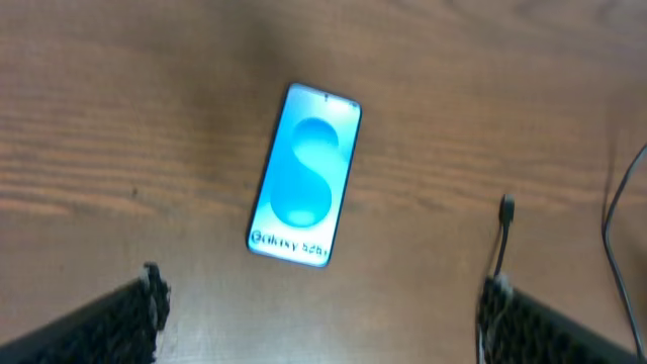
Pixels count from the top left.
Operator: How far from the camera would you say the phone is?
Robot: 28.9 centimeters
Operator: Looking at the phone, how wide is it?
Robot: 7.4 centimeters
Operator: Measure longest side of the phone.
Robot: 15.7 centimeters
